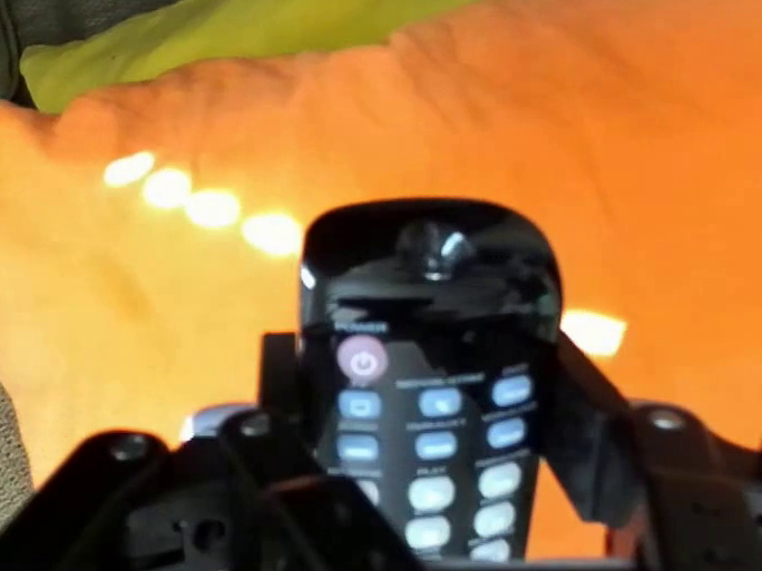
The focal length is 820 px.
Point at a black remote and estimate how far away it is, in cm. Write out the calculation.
Location: (428, 275)
Opposite edges: (301, 372), (543, 383)
Span in pixels = sqrt((543 - 301)^2 + (383 - 372)^2) = 242 px
Real span ≈ 4.4 cm
Depth = focal length * real span / span in pixels = 820 * 4.4 / 242 = 14.9 cm
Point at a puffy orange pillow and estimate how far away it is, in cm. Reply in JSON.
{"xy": [705, 102], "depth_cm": 22.9}
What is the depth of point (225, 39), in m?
0.352
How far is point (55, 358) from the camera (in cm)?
27.7
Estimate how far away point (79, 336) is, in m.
0.272
